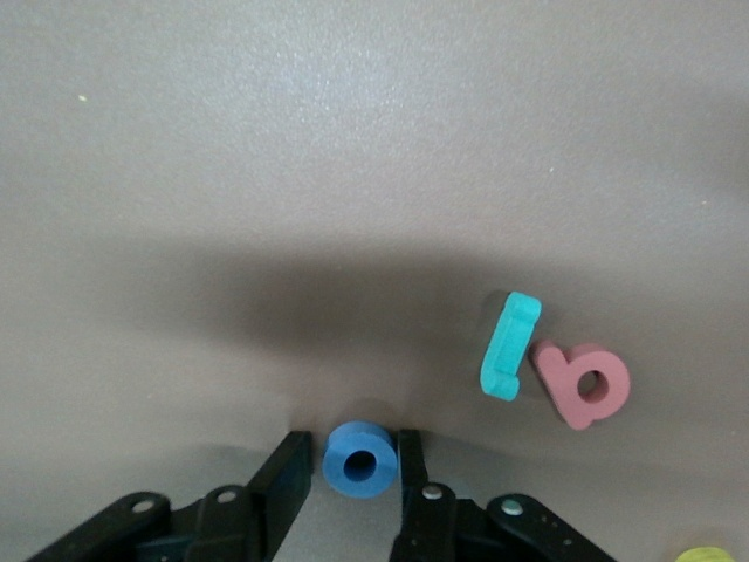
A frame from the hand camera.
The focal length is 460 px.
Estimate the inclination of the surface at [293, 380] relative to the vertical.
90°

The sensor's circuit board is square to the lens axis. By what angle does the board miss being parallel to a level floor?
12°

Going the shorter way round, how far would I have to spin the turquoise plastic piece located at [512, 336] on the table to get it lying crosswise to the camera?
74°

